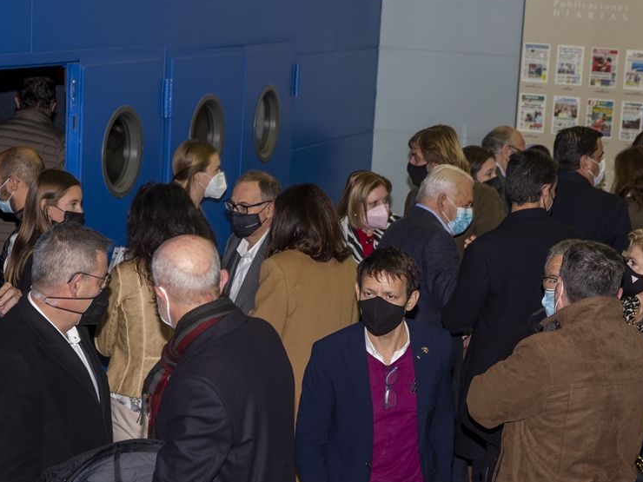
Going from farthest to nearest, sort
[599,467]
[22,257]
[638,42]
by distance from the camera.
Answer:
[638,42], [22,257], [599,467]

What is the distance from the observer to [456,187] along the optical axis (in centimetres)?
546

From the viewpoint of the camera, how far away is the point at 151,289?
4474mm

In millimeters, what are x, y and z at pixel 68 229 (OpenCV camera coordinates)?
(-730, -32, 3578)

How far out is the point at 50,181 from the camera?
15.8 feet

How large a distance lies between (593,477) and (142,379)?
1.71 meters

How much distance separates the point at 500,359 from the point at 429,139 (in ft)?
6.50

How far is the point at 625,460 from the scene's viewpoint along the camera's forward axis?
371 cm

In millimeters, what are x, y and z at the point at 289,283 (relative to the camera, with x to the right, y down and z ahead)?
(-118, 160, 4607)

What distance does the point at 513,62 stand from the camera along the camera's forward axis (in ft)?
31.8

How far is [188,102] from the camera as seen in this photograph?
22.8 feet

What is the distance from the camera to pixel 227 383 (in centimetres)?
318

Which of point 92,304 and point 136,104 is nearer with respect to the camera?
point 92,304

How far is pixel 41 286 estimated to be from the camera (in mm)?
3460

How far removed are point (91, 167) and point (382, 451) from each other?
2654mm

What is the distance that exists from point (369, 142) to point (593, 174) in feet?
11.5

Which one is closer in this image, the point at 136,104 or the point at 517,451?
the point at 517,451

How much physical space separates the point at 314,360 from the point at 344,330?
0.15m

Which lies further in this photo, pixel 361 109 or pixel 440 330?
pixel 361 109

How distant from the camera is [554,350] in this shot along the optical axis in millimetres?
3556

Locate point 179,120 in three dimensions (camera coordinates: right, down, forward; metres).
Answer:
(-0.78, -0.66, 6.86)

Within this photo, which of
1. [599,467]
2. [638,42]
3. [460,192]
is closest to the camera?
[599,467]

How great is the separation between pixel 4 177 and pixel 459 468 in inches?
93.4
